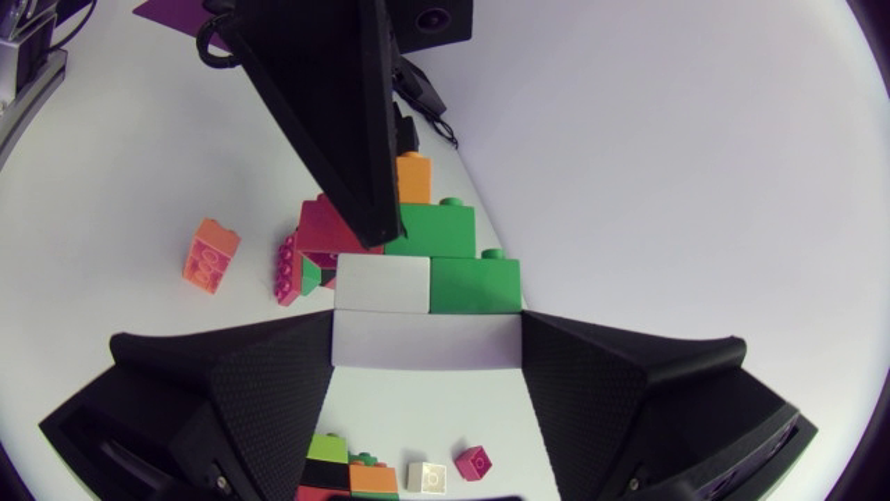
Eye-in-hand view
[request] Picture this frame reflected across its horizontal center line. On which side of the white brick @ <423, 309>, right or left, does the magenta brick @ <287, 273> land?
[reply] left
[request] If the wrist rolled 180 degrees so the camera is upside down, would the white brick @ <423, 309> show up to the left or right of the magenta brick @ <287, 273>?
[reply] left
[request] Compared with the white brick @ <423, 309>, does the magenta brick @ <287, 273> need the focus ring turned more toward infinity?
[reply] yes
